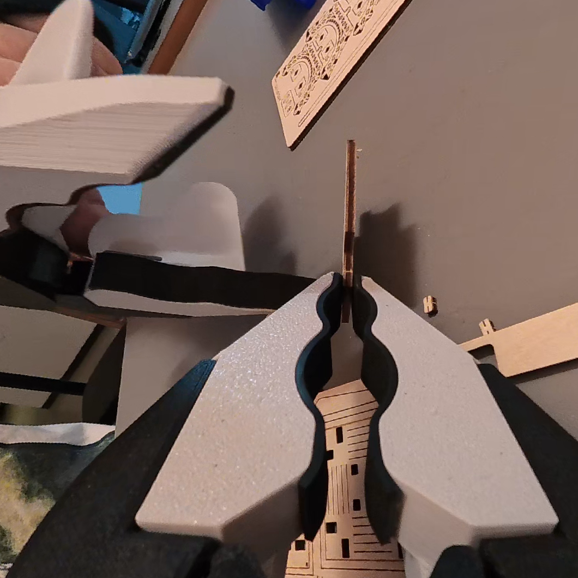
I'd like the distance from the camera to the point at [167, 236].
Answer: 19.6 cm
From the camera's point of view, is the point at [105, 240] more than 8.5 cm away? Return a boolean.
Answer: True
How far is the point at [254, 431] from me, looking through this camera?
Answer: 7.8 cm
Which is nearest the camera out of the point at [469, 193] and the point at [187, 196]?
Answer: The point at [469, 193]
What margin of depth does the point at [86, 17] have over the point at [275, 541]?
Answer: 5.6 cm
